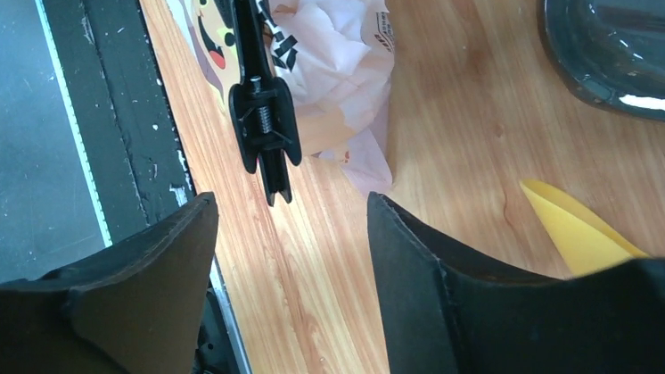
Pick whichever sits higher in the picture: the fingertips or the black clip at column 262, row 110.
In the picture, the black clip at column 262, row 110 appears higher than the fingertips.

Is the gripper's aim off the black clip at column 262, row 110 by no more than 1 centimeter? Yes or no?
no

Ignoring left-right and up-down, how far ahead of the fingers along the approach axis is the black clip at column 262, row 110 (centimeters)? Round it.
3 centimeters in the pointing direction.

